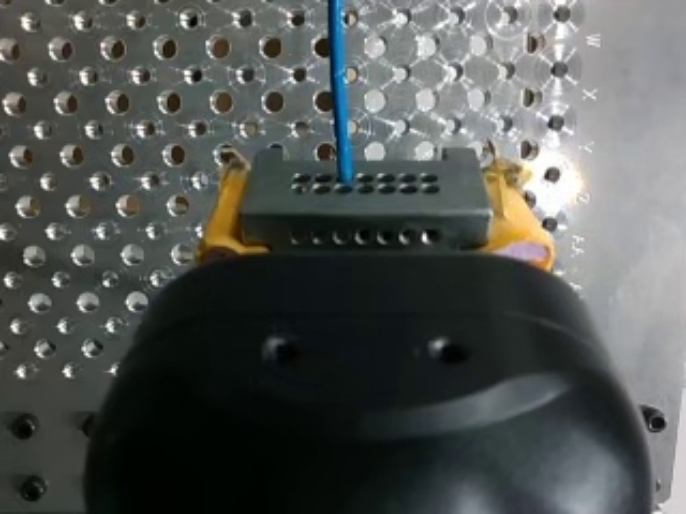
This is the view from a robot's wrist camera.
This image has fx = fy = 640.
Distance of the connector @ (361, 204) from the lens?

122 millimeters.

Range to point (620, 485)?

73 millimeters.

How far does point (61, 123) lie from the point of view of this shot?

253 millimeters.

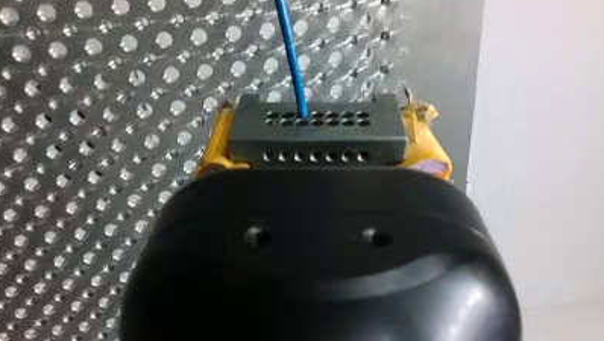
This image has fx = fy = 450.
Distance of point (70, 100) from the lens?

276 millimeters.

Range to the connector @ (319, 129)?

125 millimeters.

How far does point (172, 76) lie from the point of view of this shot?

277 millimeters.

